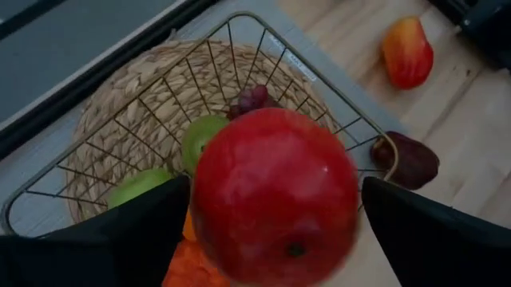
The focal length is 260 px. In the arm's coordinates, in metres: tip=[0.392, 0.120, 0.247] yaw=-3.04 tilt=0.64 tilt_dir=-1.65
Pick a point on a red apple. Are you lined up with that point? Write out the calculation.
Red apple: at (275, 195)
Spot straight below the gripper: (281, 190)
Gap right in the picture ≈ -0.007 m
Gap up in the picture ≈ -0.004 m
Picture right, in the arm's axes = (cos(yaw), sin(yaw)) = (cos(-3.04), sin(-3.04)) = (-0.995, -0.101)
Picture up, in the arm's axes = (-sin(yaw), cos(yaw)) = (0.101, -0.995)
Move = gap right · picture right + gap up · picture up = -0.007 · (-0.995, -0.101) + (-0.004) · (0.101, -0.995) = (0.007, 0.005) m
Target = tip + move = (0.392, 0.120) + (0.007, 0.005) = (0.399, 0.125) m
Distance to move = √(0.007² + 0.005²) = 0.009 m
Lined up (within 0.02 m)? 0.009 < 0.02, so yes
